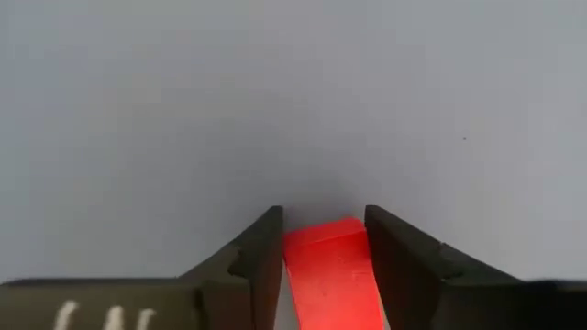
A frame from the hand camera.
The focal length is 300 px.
### Estimate the distance from the camera to the small red block at (330, 266). (in millimeters) Roughly is fine.
about 96 mm

### The spot at pixel (564, 266) nearer to the lens than the spot at pixel (74, 179)? Return a boolean.
false

### Report the depth value at the spot at pixel (280, 128). (in millimeters) Roughly is fine.
about 112 mm

### Work out how far the spot at pixel (360, 101) is from the camera's viewpoint. (in millimeters) Roughly is fine.
about 113 mm

### Guess how far the spot at pixel (357, 79) is from the lens. (in millimeters) Roughly is fine.
about 112 mm

### Let me check the distance from the small red block at (330, 266) to the spot at pixel (280, 128). (in millimeters) Roughly is fine.
about 52 mm

### camera to the spot at pixel (257, 110) longer than camera to the spot at pixel (534, 268)? Return a boolean.
false

